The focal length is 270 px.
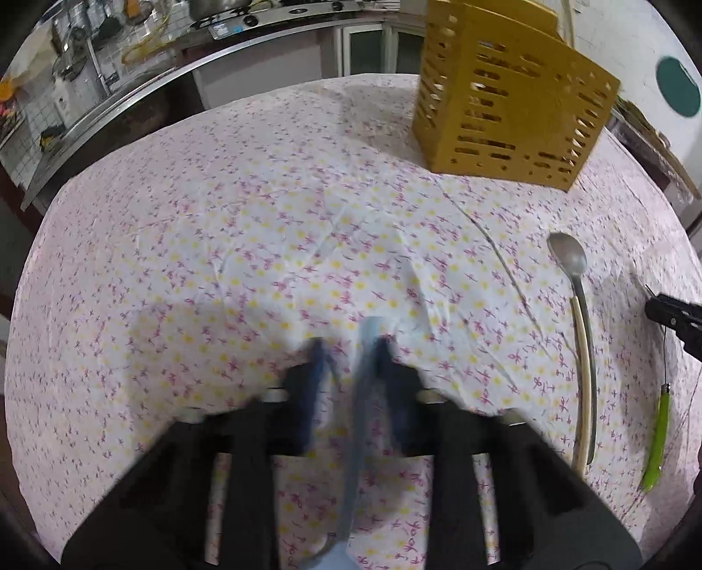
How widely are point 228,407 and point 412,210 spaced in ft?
0.504

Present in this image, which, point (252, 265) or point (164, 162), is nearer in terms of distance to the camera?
point (252, 265)

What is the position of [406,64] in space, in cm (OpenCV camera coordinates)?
(27.5, -106.6, 101.0)

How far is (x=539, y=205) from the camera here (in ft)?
0.572

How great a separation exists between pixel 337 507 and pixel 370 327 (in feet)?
0.292

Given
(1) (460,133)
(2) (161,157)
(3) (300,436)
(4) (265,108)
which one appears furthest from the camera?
(4) (265,108)

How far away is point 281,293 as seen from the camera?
0.451 feet

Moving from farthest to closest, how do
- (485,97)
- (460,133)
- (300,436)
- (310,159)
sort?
(310,159)
(460,133)
(485,97)
(300,436)

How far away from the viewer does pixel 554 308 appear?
132mm

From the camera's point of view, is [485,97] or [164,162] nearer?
[485,97]

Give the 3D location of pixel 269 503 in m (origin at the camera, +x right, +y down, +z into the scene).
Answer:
(-0.016, 0.043, 0.037)

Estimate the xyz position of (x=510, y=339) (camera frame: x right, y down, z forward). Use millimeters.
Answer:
(85, 32, 124)

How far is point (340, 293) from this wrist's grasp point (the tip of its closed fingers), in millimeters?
29

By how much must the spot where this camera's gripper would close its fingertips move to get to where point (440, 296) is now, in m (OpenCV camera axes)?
(0.047, -0.026, 0.006)

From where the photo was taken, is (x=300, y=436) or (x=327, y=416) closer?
(x=300, y=436)

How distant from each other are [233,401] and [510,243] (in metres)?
0.185

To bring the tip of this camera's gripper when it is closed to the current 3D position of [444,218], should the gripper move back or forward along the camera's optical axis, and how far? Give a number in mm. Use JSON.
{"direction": "forward", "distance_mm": 33}

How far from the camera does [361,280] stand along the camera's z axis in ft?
0.463

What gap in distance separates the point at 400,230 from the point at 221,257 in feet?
0.353

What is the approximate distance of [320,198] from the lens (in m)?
0.169

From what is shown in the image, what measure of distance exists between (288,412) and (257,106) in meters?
0.306

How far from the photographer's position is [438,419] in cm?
6.3

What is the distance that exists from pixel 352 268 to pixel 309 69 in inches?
44.68

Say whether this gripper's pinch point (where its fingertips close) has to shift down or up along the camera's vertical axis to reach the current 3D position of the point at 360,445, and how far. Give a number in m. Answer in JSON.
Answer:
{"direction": "down", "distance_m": 0.037}

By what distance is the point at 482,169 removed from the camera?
0.600 ft

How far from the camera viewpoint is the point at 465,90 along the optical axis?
127 millimetres

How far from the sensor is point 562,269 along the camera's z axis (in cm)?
14.5
